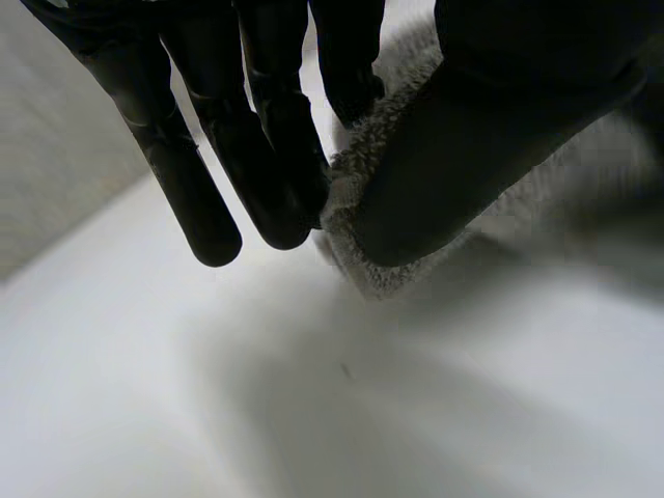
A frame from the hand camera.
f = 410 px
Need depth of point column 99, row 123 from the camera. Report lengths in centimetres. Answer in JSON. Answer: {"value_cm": 53.6}
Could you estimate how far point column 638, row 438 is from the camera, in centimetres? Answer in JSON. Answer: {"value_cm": 12.6}
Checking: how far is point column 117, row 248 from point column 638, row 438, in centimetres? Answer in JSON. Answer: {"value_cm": 43.3}
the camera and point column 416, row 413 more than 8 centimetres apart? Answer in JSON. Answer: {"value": true}
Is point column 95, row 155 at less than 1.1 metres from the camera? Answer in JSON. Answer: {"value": true}
